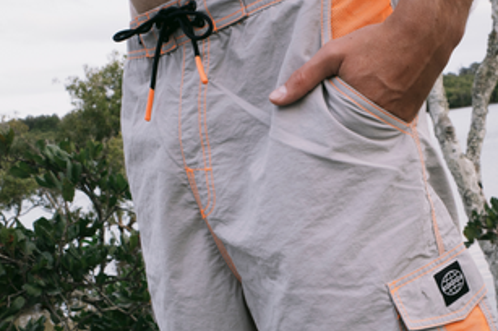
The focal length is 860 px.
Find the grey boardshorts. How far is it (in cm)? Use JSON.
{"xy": [309, 253], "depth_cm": 80.6}
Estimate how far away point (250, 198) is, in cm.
84.9
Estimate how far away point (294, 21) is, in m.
0.830
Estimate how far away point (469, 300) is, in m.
0.842
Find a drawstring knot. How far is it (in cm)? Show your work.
Position in the image: (169, 28)
Edges: (145, 119), (195, 2)
Apparent span = √((195 - 145)² + (119 - 2)²) = 127 px
Physical span ≈ 12.9 cm
Distance from the camera = focal length × physical span / apparent span = 860 × 12.9 / 127 = 87.4 cm
